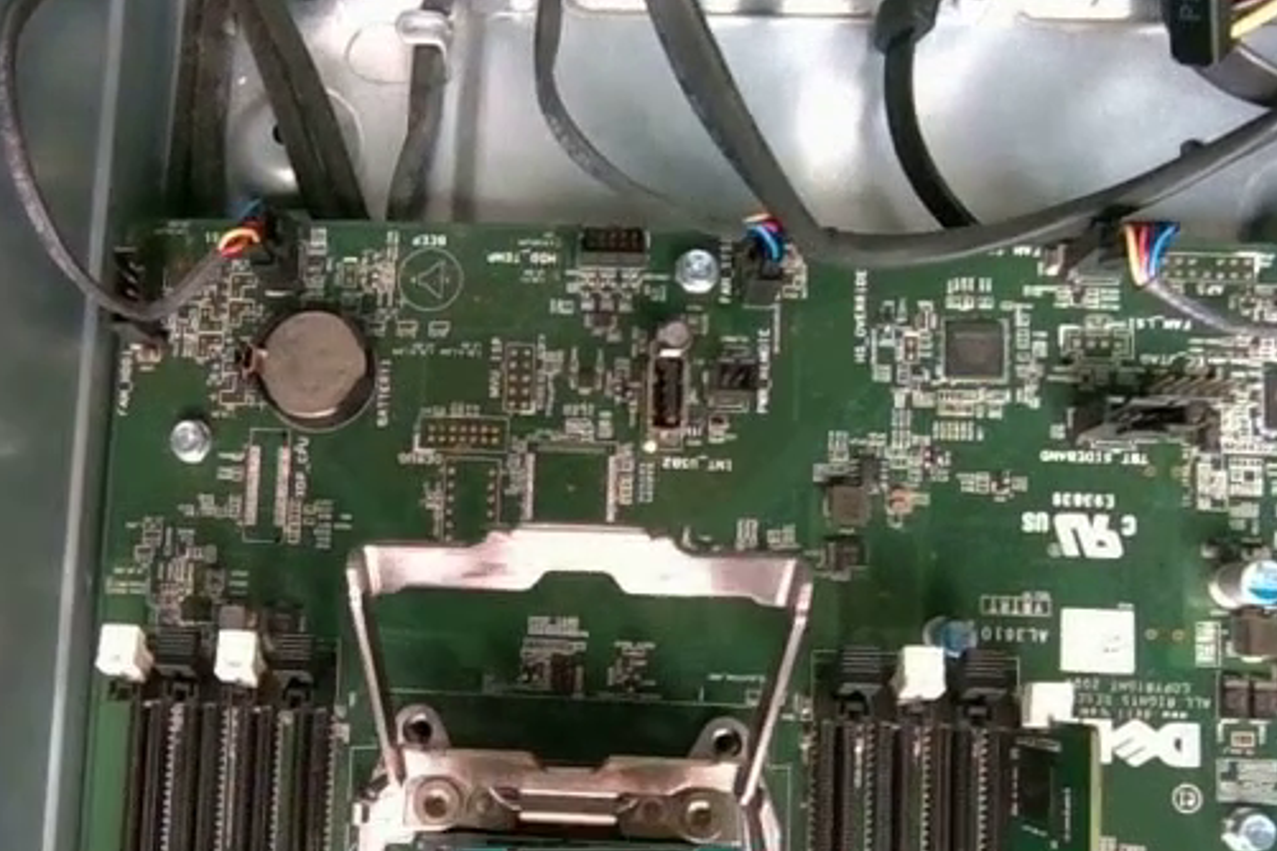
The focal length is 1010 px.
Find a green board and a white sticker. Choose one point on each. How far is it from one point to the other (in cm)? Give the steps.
Green board: at (903, 429), depth ≈ 18.6 cm
White sticker: at (1097, 638), depth ≈ 18.1 cm
Gap across the image ≈ 5.1 cm
Depth gap = 18.6 - 18.1 = 0.5 cm
Total distance = sqrt(gap across the image^2 + depth gap^2) = sqrt(5.1^2 + 0.5^2) = 5.1 cm
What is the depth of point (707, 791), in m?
0.17
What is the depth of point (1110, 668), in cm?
18.0
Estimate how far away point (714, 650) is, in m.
0.18
